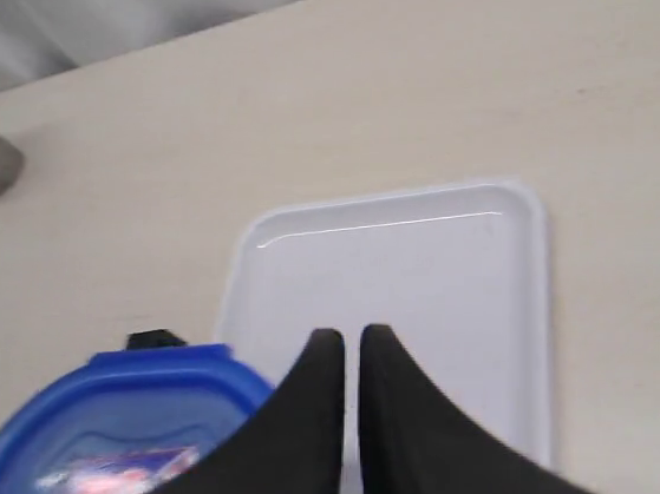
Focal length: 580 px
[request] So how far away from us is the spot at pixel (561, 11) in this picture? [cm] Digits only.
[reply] 38.5
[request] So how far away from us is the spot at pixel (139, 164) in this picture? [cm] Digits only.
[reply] 48.7
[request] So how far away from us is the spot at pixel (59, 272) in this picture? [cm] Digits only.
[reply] 45.9
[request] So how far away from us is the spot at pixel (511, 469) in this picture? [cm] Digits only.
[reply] 6.6
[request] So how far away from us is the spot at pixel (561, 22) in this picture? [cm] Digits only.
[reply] 38.0
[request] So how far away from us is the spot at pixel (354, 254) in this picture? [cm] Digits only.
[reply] 35.8
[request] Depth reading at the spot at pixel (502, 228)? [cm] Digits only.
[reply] 32.7
